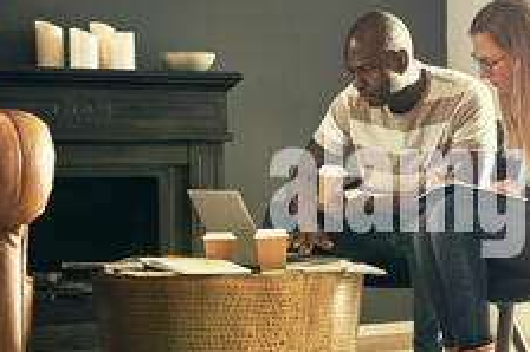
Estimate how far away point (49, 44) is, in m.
3.855
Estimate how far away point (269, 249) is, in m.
2.596
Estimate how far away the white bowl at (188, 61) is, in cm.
397.3
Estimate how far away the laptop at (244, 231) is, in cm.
275.2
